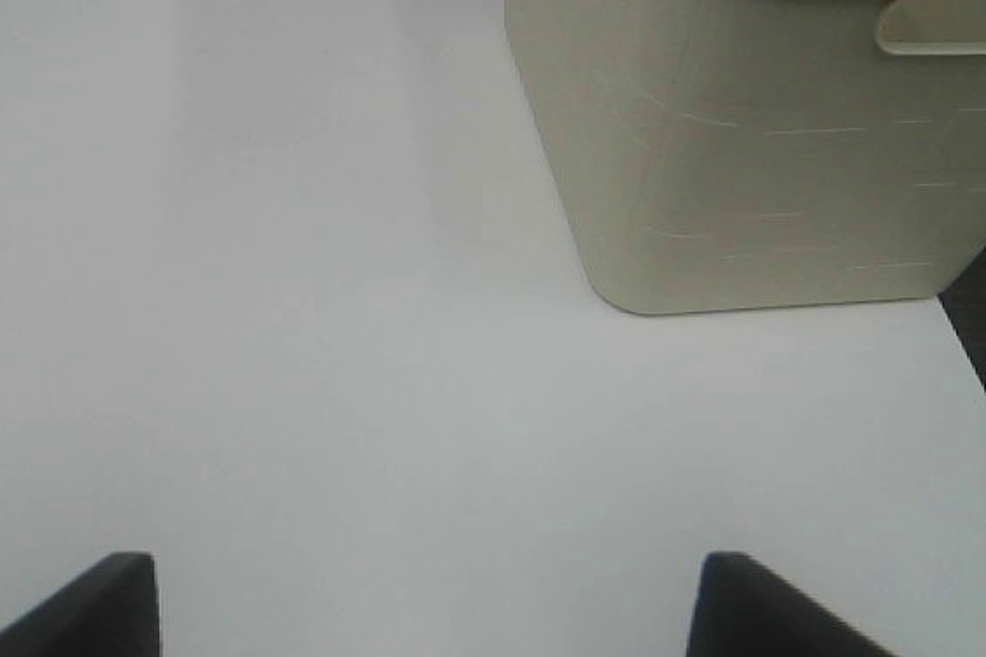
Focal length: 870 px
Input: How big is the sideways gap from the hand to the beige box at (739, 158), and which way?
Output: 13.6 cm to the right
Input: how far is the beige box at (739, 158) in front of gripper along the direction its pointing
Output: 27.2 cm
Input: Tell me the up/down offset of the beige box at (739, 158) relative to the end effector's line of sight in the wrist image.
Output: 3.2 cm up
